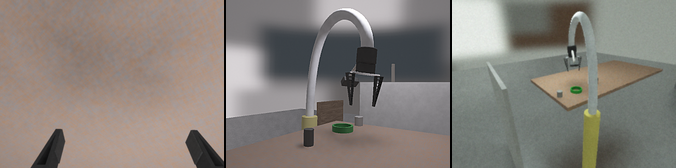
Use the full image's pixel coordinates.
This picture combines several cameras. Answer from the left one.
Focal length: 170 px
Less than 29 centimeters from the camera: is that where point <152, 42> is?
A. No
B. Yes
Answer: B. Yes
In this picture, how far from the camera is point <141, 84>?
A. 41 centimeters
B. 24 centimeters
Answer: B. 24 centimeters
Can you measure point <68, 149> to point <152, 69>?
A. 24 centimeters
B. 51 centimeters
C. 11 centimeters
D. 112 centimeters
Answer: A. 24 centimeters
